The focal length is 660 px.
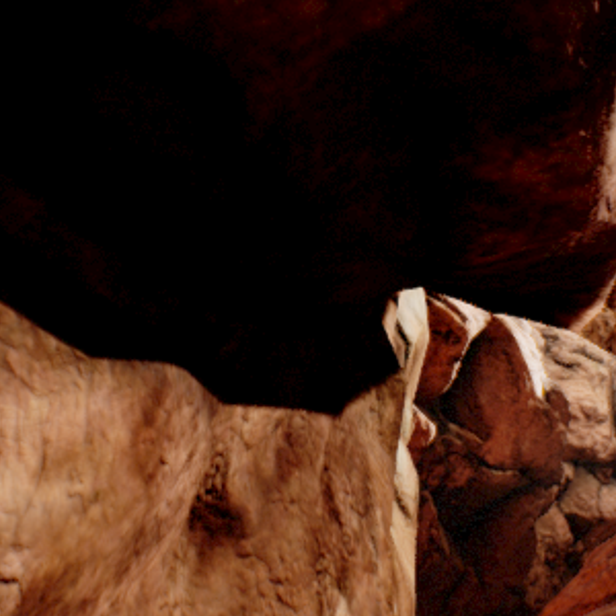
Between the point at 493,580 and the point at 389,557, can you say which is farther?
the point at 493,580

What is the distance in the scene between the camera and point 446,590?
76.2 ft

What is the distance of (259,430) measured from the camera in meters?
4.07

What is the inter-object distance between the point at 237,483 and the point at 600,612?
4.97 m

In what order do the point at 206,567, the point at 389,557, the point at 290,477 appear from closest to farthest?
the point at 206,567 < the point at 290,477 < the point at 389,557

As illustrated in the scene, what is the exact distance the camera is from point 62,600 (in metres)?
2.48

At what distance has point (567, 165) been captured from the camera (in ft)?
9.34

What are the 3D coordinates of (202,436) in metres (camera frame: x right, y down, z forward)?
(-0.53, 0.64, 3.46)

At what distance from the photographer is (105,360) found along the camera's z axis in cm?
261

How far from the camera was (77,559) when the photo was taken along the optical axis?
246cm

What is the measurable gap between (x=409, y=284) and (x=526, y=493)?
21.4 metres

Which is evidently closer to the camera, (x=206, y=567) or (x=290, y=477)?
(x=206, y=567)

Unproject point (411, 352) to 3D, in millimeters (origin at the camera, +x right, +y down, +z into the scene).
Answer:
(1103, 440, 6862)

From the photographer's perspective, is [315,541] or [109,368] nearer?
[109,368]

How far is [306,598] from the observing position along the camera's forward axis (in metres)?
4.10

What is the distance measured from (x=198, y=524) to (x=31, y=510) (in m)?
1.65

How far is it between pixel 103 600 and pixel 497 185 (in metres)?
2.43

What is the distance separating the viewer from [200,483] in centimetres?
370

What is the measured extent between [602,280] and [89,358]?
133 inches

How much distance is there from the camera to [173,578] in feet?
11.5

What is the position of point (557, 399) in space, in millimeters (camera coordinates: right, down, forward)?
(8567, 3053, 22230)

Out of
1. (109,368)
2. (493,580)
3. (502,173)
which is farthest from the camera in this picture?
(493,580)

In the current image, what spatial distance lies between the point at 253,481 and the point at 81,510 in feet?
5.62
